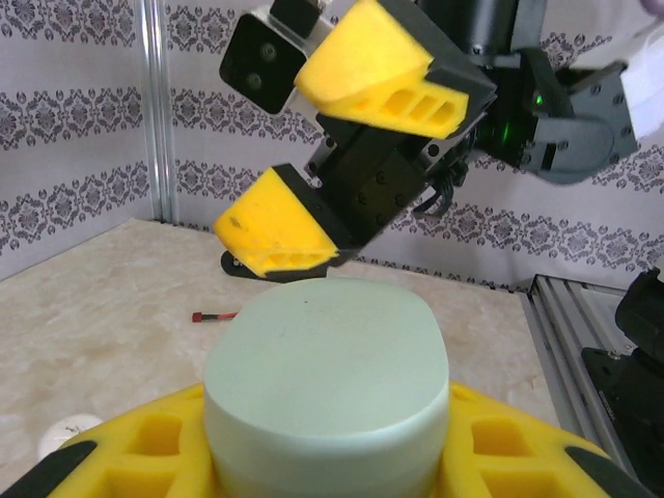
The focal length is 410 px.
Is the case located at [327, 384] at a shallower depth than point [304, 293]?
yes
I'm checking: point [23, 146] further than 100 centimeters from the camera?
no
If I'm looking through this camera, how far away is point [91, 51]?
Approximately 62.3 centimeters.
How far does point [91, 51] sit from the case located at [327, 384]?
It's about 74.7 centimeters.
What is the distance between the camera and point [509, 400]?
42.6 centimeters or so.
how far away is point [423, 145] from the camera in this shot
Around 19.6 centimeters.
